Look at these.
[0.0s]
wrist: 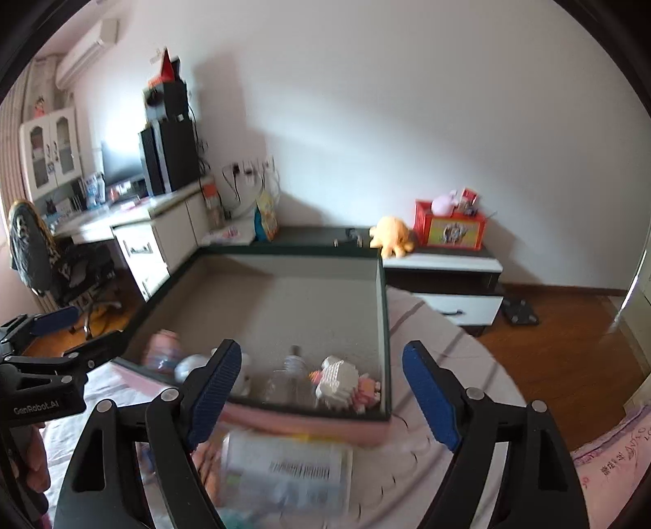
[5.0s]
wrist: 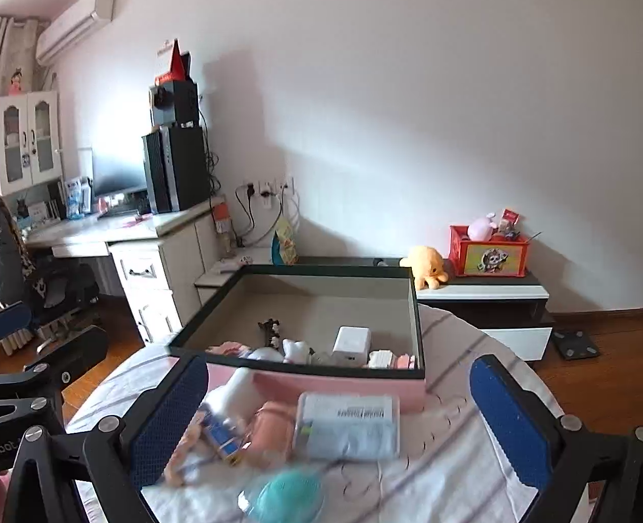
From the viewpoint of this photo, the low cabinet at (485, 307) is 114.4 centimetres away.
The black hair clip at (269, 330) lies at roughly 41.4 centimetres from the camera.
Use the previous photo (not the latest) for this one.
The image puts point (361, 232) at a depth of 122.3 centimetres.
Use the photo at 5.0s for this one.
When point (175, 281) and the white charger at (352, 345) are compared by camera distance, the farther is point (175, 281).
